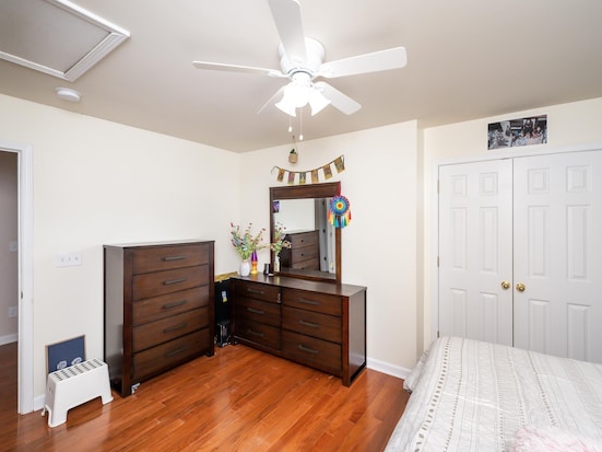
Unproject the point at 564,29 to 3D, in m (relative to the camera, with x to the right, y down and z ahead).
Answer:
(1.29, -0.96, 1.25)

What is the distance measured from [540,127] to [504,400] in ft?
7.13

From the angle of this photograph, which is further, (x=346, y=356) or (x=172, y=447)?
(x=346, y=356)

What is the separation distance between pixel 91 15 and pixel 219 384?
2.68m

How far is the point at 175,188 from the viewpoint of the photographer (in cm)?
318

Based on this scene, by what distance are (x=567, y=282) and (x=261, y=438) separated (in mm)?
2637

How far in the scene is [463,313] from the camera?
2525 mm

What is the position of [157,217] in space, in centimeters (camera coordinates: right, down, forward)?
(-154, -10, 303)

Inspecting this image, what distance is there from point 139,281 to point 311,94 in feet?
7.01

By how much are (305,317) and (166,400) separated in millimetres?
1322

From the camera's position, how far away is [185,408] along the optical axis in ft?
7.18

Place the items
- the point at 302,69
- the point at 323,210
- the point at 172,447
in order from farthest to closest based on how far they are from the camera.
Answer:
the point at 323,210, the point at 172,447, the point at 302,69

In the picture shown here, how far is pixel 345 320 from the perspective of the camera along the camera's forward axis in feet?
8.01

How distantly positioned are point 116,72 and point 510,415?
2.79 meters

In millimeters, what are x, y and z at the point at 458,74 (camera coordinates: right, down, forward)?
(1009, -962, 1673)

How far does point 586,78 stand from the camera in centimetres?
169

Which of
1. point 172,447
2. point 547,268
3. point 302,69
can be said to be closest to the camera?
point 302,69

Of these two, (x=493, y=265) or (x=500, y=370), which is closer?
(x=500, y=370)

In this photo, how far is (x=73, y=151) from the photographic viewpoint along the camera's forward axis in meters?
2.46

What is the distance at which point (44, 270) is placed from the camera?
232cm

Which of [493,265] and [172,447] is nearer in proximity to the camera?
[172,447]

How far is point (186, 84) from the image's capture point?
1881mm

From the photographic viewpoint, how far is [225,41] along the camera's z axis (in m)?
1.42
